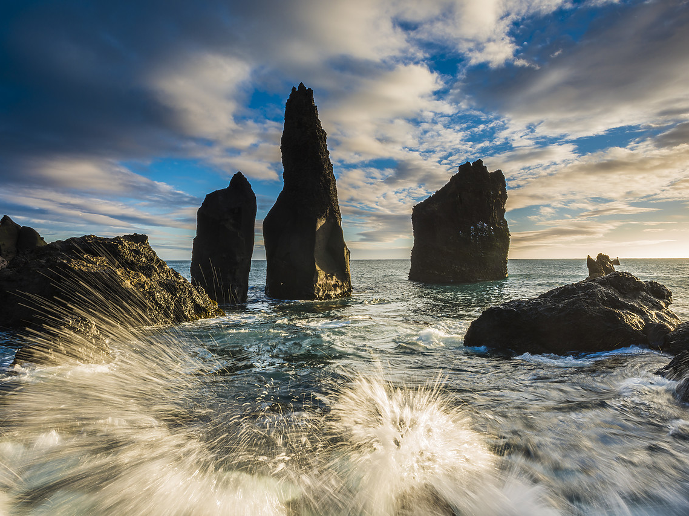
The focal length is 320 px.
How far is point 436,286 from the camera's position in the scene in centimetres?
3024

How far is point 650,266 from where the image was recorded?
73.2m

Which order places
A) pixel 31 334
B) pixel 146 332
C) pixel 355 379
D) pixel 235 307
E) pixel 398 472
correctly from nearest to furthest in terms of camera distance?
1. pixel 398 472
2. pixel 355 379
3. pixel 31 334
4. pixel 146 332
5. pixel 235 307

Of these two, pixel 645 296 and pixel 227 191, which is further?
pixel 227 191

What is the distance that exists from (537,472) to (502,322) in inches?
179

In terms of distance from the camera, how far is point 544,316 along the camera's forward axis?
6577 millimetres

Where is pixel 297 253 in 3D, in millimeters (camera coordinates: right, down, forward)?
(-2656, -257, 18061)

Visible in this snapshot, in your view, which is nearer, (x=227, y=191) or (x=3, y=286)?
(x=3, y=286)

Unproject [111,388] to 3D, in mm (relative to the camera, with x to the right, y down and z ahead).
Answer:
(-2921, 1639, 4006)

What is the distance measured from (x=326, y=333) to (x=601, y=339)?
586 centimetres

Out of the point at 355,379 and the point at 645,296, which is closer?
the point at 355,379

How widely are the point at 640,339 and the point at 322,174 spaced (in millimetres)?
15933

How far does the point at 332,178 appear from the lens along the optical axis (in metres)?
19.9

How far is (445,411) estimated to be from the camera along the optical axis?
3.63m

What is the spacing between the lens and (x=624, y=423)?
3.34 metres

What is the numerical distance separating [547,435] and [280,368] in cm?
377

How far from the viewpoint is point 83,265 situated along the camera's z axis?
7.45m

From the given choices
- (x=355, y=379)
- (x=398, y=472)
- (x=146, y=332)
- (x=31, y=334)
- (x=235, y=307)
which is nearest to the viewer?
(x=398, y=472)

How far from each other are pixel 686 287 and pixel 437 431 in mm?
29571

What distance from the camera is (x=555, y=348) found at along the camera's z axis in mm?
6214

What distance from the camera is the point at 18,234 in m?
22.1

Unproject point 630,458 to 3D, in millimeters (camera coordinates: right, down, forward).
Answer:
(2463, 1725, 2758)

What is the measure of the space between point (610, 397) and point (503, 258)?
38975mm
